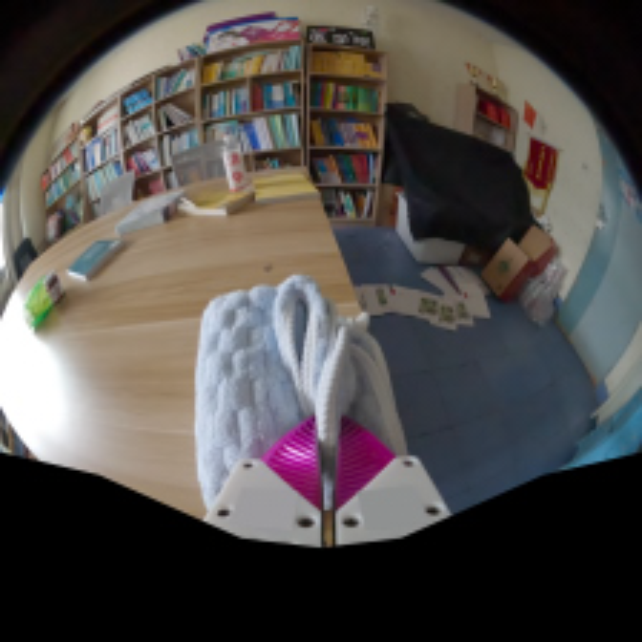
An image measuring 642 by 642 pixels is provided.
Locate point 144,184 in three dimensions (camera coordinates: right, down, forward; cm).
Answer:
(-163.0, -125.1, 159.5)

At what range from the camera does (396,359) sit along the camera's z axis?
3.715 feet

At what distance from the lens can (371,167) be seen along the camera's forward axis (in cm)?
179.5

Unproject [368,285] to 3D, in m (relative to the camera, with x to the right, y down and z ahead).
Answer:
(0.286, -0.215, 1.504)

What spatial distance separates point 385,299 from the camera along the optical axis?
1415 millimetres

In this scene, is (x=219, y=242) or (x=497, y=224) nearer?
(x=219, y=242)

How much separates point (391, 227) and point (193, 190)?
5.695 feet

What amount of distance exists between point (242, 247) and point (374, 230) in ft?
5.937

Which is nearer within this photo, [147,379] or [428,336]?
[147,379]

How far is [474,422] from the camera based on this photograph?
884mm

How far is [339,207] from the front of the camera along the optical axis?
6.837 ft

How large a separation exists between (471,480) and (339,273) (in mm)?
969

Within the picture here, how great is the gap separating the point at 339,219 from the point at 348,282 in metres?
1.940

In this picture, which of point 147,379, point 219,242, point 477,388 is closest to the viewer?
point 147,379

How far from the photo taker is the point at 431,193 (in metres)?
1.398

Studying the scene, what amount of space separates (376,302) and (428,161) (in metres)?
1.144

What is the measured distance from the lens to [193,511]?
15.6 centimetres

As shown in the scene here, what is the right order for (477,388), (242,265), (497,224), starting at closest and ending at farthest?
(242,265)
(477,388)
(497,224)

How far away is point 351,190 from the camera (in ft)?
6.428

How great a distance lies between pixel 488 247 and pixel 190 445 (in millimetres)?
2033

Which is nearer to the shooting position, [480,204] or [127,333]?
[127,333]

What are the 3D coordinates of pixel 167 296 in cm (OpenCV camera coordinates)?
(-26.1, -4.0, 36.7)

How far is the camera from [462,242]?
1528mm
